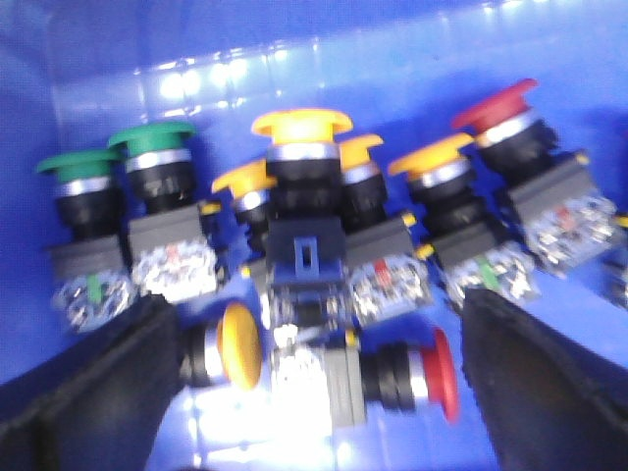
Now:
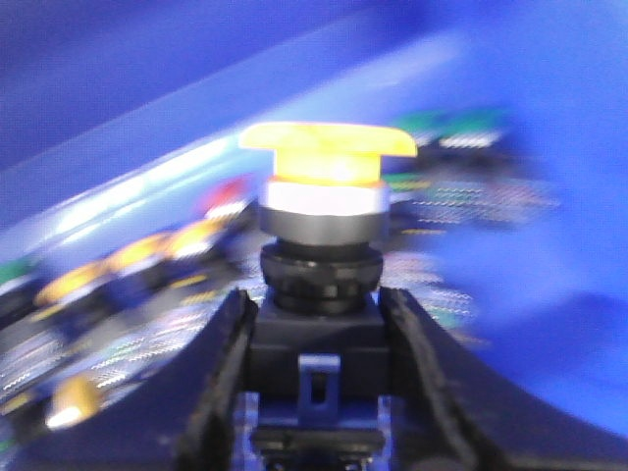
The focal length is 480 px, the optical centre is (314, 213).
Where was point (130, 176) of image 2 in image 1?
[364, 34]
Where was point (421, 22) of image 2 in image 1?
out of view
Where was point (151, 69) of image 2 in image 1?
out of view
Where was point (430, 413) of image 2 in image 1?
on the gripper
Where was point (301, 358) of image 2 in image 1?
moved
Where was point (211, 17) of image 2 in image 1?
out of view
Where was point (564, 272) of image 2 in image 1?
out of view
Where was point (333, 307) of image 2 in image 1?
moved
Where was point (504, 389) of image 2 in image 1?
on the gripper
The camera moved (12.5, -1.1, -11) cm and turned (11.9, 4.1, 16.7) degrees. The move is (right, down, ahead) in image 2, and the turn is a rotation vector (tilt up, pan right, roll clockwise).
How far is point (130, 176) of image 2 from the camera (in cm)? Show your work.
Match in image 1: (364, 34)
Lens distortion: small
Corrected for the turn = (364, 34) rotated by (-11.9, -4.1, -16.7) degrees = (292, 138)
Parallax in x = 292 - 130 = 162 px
Pixels from centre = 292 - 314 = -22 px
Depth = (focal length · move right - pixels from centre · move ahead) / parallax = (480 · 12.5 - (-22) · (-11)) / 162 = (6000 - 242) / 162 = 5758 / 162 = 35.5 cm
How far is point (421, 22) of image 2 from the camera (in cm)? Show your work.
Match in image 1: out of view, so can't triangulate
Estimated depth ≈ 36.1 cm
